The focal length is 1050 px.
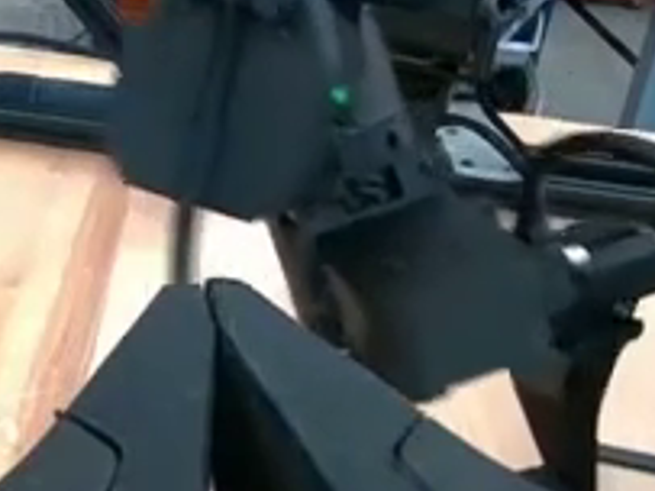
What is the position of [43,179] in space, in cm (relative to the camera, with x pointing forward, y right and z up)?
(64.4, -18.1, 4.1)

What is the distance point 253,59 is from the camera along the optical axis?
256 millimetres

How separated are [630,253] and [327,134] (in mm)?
141

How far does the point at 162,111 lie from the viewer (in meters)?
0.258

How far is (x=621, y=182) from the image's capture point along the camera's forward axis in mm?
758

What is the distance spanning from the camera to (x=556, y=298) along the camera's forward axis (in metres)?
0.329

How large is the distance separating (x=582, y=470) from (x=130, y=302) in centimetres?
26.1

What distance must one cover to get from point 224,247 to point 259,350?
1.754 ft

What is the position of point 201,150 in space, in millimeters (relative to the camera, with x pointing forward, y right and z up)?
(257, -32, 24)

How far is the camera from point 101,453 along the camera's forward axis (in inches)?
2.62

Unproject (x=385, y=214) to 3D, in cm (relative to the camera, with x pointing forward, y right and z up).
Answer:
(31.5, 1.5, 0.9)

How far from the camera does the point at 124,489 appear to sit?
0.063 meters

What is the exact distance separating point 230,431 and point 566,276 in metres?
0.262

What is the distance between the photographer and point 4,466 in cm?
42.8

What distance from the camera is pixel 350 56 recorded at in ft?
0.953

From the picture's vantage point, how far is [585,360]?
0.348 metres
